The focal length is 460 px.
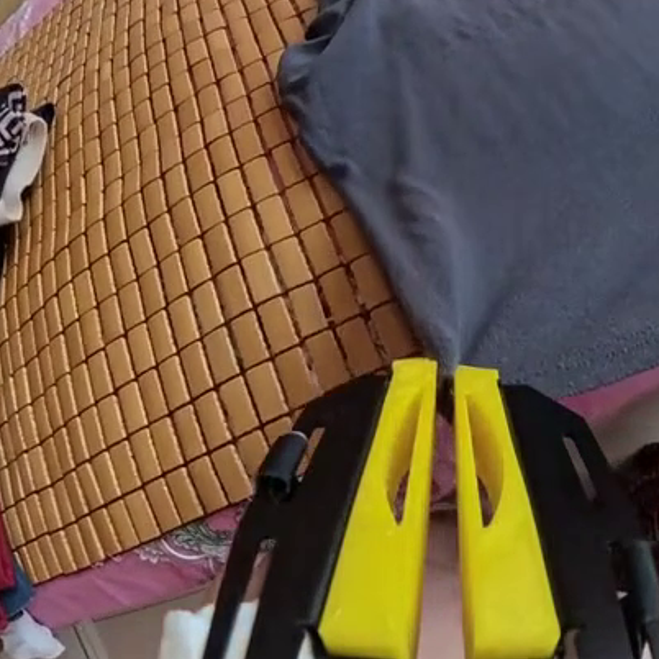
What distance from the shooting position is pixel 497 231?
31.6 cm

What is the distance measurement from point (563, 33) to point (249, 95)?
306 millimetres

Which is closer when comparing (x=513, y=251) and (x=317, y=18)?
(x=513, y=251)

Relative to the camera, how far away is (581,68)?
12.92 inches

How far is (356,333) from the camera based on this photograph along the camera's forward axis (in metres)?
0.35

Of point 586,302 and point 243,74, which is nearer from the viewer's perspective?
point 586,302

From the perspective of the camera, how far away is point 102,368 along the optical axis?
432mm

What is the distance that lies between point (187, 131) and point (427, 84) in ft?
0.80

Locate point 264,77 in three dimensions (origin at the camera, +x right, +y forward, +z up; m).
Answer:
(-0.077, 0.438, 0.252)

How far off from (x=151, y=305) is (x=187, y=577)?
0.26m

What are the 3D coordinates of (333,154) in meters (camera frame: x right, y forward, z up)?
(-0.001, 0.380, 0.147)

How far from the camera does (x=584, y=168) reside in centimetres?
30.8

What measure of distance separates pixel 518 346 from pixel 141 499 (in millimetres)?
344

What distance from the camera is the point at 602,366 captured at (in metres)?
0.28

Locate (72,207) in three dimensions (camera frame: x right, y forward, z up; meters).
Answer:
(-0.303, 0.500, 0.140)

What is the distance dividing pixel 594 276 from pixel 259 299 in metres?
0.26

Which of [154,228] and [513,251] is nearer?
[513,251]

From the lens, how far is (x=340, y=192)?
1.225 ft

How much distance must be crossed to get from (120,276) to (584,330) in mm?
419

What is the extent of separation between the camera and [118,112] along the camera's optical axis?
51.1 centimetres

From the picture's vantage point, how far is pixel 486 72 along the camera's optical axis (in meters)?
0.36
